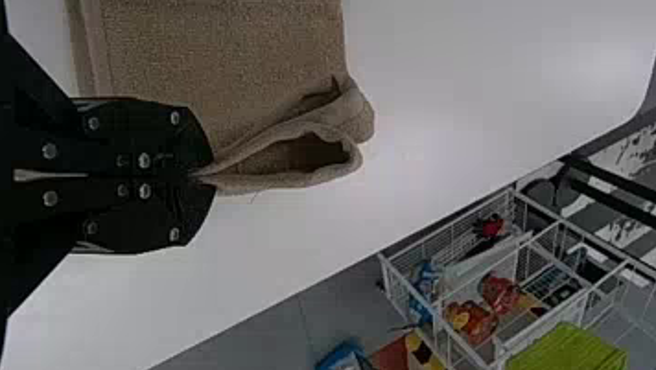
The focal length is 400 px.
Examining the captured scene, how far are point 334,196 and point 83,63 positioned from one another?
0.241 meters

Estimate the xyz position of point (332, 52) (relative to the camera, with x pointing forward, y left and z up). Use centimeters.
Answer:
(33.8, -0.4, 11.3)

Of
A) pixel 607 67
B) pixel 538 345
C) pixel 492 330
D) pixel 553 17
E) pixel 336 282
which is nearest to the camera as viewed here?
pixel 553 17

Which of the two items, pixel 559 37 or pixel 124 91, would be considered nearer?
pixel 124 91

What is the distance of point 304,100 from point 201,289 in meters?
0.206

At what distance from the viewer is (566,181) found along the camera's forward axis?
208.7 centimetres

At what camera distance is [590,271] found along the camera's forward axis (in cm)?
231.6

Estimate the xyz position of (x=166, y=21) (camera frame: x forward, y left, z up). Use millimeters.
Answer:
(279, 111, 114)

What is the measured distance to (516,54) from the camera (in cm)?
44.4

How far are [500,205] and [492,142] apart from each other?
4.650 feet

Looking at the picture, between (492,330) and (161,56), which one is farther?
(492,330)

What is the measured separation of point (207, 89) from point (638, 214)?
89.17 inches

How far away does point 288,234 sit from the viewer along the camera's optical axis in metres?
0.410

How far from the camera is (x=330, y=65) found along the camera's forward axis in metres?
0.343

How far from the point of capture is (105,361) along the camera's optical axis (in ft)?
1.243

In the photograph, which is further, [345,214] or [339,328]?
[339,328]

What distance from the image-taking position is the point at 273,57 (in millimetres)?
321

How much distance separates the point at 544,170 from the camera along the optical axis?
198.3 cm

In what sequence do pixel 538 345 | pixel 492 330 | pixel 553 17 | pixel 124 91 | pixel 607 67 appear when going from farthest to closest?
pixel 492 330 → pixel 538 345 → pixel 607 67 → pixel 553 17 → pixel 124 91

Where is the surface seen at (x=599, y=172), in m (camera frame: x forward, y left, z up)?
(1.783, -1.265, 0.059)

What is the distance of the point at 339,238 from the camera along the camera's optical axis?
1.457ft

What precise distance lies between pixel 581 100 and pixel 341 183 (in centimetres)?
38.3

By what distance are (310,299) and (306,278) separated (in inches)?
49.21
